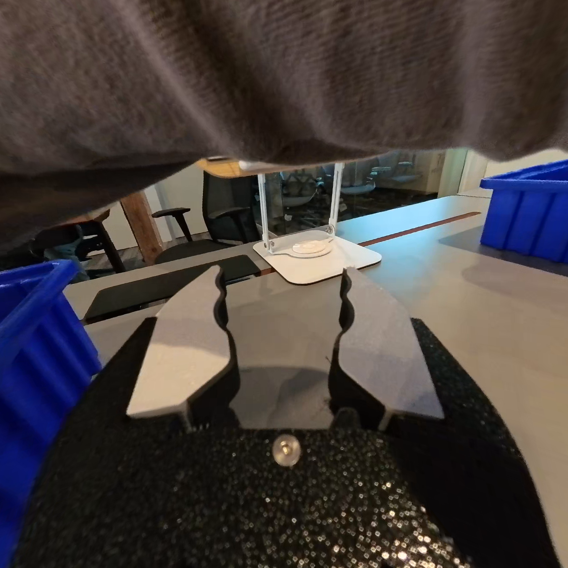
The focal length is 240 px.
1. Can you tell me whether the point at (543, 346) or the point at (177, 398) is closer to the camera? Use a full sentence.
Comparing the point at (543, 346) and the point at (177, 398), the smaller distance from the camera belongs to the point at (177, 398).
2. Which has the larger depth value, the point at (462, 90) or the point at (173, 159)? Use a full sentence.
Checking the point at (462, 90) against the point at (173, 159), the farther from the camera turns out to be the point at (173, 159).
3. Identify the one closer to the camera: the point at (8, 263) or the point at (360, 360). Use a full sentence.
Of the point at (8, 263) and the point at (360, 360), nearest the camera position is the point at (360, 360).
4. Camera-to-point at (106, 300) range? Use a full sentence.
Looking through the camera, the point at (106, 300) is about 0.361 m away.
